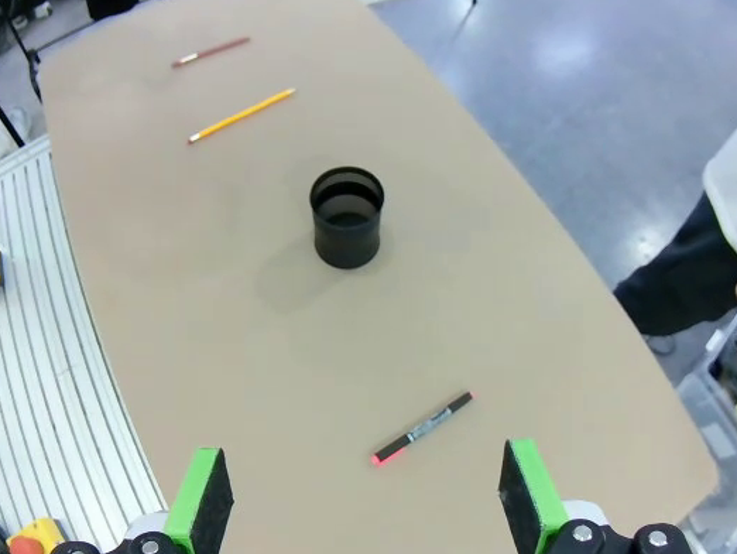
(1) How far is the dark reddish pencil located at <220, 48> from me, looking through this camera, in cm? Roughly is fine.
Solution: 80 cm
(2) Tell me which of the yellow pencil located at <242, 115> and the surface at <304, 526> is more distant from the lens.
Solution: the yellow pencil located at <242, 115>
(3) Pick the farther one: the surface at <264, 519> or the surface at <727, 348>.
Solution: the surface at <727, 348>
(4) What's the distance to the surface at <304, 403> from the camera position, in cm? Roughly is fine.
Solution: 56 cm
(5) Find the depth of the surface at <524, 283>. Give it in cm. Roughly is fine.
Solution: 63 cm
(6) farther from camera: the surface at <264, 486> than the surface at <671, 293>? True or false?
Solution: false
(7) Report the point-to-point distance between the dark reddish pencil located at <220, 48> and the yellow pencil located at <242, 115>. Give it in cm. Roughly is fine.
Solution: 18 cm
